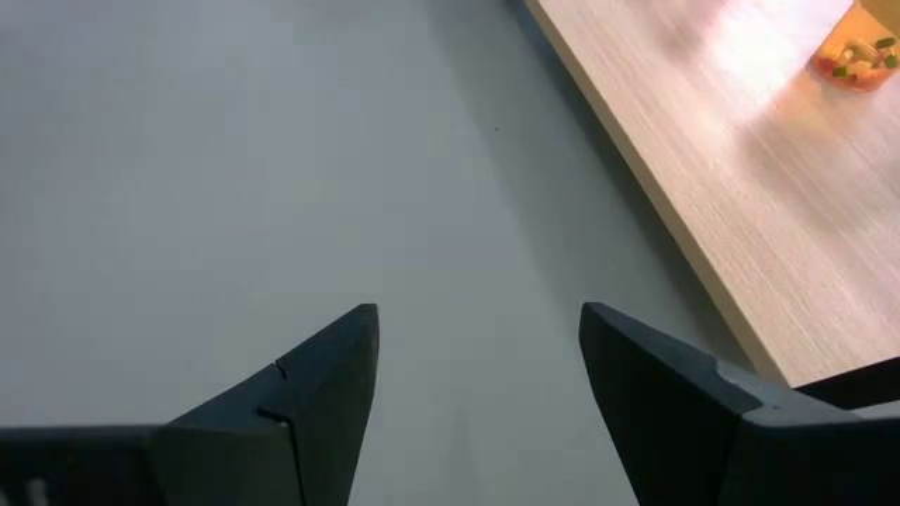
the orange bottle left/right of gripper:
Right
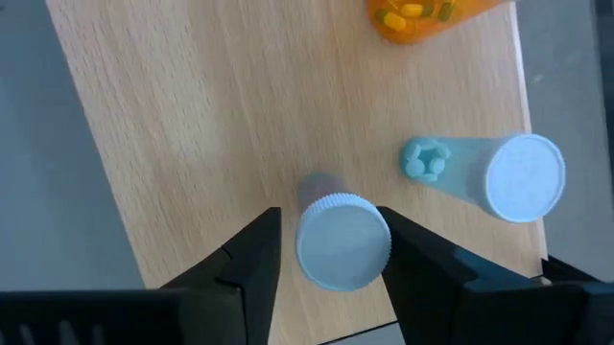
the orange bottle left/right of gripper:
Right
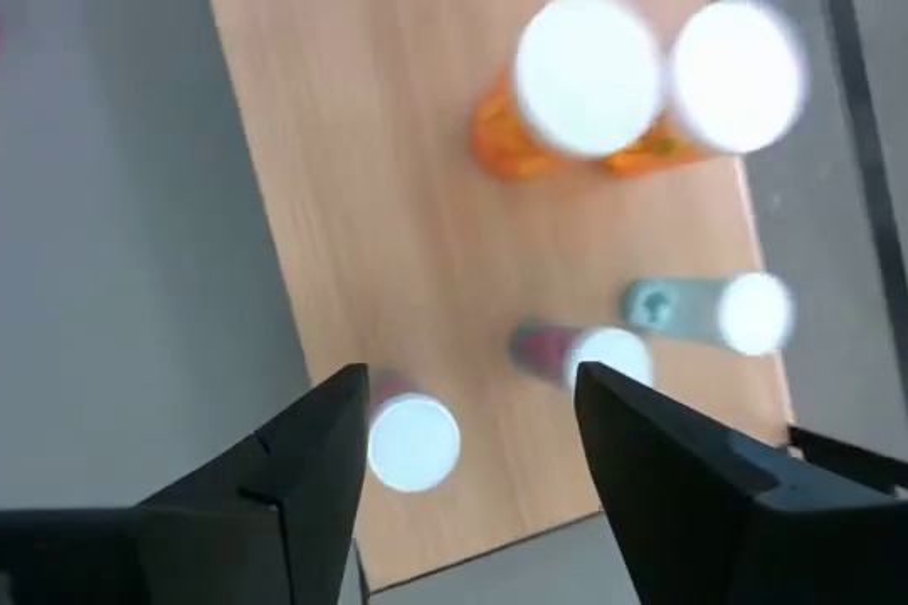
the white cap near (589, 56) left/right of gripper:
Right
